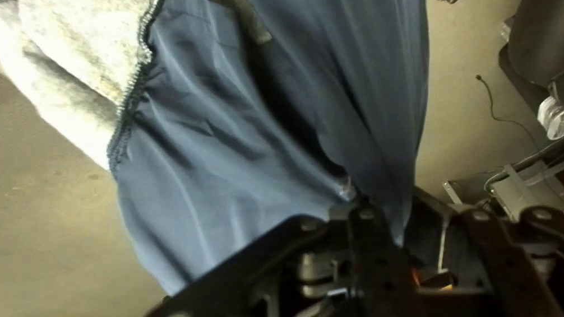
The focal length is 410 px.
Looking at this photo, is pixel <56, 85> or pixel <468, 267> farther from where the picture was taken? pixel <56, 85>
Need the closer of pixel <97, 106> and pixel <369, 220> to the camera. pixel <369, 220>
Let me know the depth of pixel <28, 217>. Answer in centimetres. 231.7
